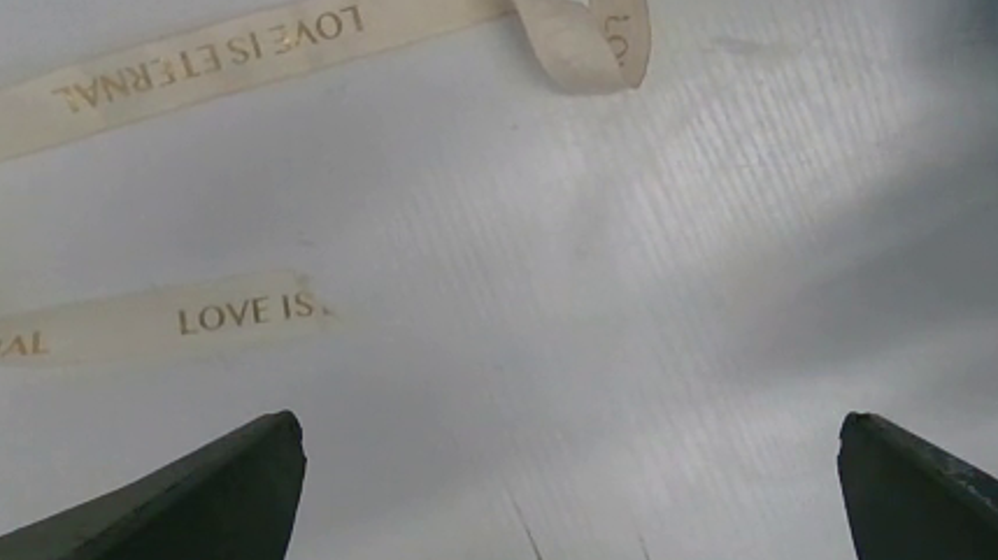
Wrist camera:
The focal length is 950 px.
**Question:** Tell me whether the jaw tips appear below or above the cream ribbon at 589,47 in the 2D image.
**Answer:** The jaw tips appear below the cream ribbon at 589,47 in the 2D image.

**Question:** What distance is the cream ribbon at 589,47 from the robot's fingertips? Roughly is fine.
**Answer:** 24 cm in a straight line.

